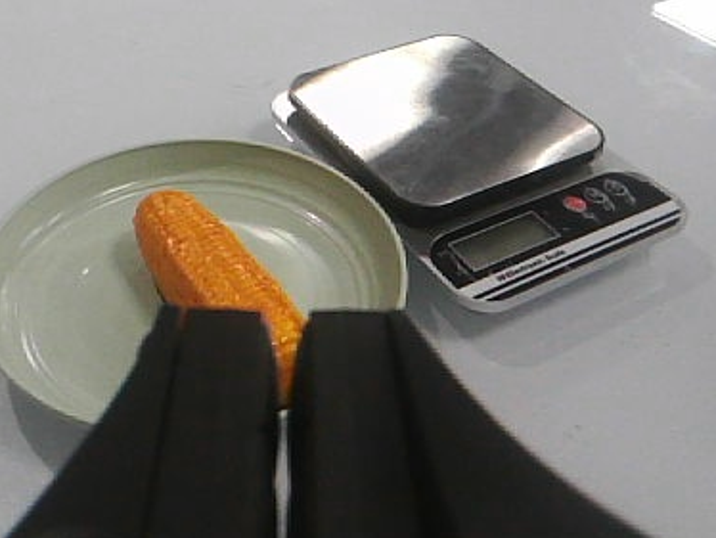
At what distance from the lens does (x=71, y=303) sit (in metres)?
0.44

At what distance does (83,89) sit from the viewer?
1.951ft

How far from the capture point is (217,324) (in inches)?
4.15

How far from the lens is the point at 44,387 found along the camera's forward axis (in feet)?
1.29

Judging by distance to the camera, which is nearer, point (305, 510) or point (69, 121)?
point (305, 510)

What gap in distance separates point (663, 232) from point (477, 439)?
0.43 m

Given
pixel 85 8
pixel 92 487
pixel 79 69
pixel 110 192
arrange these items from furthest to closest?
pixel 85 8, pixel 79 69, pixel 110 192, pixel 92 487

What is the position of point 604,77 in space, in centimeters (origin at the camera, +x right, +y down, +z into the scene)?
(16.7, -13.0, 64.1)

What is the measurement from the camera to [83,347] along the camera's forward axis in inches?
16.47

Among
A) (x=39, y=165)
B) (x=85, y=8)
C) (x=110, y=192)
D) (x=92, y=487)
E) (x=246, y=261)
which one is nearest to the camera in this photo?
(x=92, y=487)

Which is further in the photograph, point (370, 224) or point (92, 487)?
point (370, 224)

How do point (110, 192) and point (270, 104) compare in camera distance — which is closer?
point (110, 192)

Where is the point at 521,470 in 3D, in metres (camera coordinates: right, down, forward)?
(0.013, 0.016, 0.082)

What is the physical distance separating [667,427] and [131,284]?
0.819ft

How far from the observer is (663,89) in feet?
2.08

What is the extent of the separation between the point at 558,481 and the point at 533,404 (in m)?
0.36

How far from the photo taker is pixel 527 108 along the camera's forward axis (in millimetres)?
534

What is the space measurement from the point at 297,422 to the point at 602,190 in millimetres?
433

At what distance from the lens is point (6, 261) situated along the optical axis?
0.44 meters

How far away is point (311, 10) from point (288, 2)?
0.02 meters

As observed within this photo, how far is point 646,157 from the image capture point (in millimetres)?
574

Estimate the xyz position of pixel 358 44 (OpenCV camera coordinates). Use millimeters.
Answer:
(1, -159, 656)

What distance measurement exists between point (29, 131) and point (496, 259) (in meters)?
0.29
